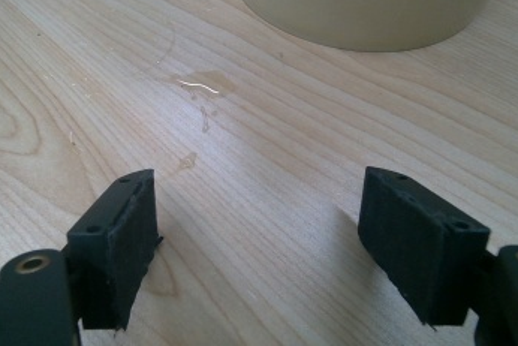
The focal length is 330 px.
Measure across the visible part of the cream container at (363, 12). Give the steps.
Real size ≈ 9.6 cm
Opposite edges: (264, 19), (472, 19)
Size in pixels = 472 − 264 = 208 px
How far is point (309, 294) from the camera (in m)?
0.097
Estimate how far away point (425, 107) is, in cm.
13.2
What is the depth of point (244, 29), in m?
0.158
